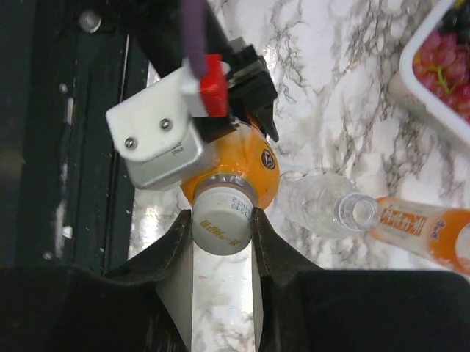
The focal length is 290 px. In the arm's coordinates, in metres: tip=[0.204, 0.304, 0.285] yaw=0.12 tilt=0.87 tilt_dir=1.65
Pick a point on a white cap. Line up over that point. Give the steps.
White cap: at (222, 209)
Going straight down, the gripper lands at: (225, 215)
Gap right in the image ≈ -0.001 m
Gap up in the image ≈ 0.005 m
Image right, in the arm's axes = (cos(yaw), sin(yaw)) = (cos(0.12), sin(0.12)) = (0.993, 0.120)
Image up, in the arm's axes = (-sin(yaw), cos(yaw)) = (-0.120, 0.993)
Move = gap right * image right + gap up * image up = -0.001 * (0.993, 0.120) + 0.005 * (-0.120, 0.993) = (-0.002, 0.005) m
Target = tip + move = (0.204, 0.304) + (-0.002, 0.005) = (0.202, 0.309) m
Distance to move = sqrt((-0.002)^2 + 0.005^2) = 0.005 m
Lined up before the move (within 0.02 m)? 0.005 < 0.02, so yes
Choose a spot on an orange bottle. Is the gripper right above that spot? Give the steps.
Orange bottle: at (435, 232)
Going straight down, the gripper lands at: (225, 215)
Gap right in the image ≈ 0.203 m
Gap up in the image ≈ -0.037 m
Image right, in the arm's axes = (cos(yaw), sin(yaw)) = (cos(0.12), sin(0.12)) = (0.993, 0.120)
Image up, in the arm's axes = (-sin(yaw), cos(yaw)) = (-0.120, 0.993)
Move = gap right * image right + gap up * image up = 0.203 * (0.993, 0.120) + (-0.037) * (-0.120, 0.993) = (0.206, -0.012) m
Target = tip + move = (0.204, 0.304) + (0.206, -0.012) = (0.410, 0.292) m
Distance to move = sqrt(0.206^2 + (-0.012)^2) = 0.206 m
Lined up (within 0.02 m)? 0.206 >= 0.02, so no
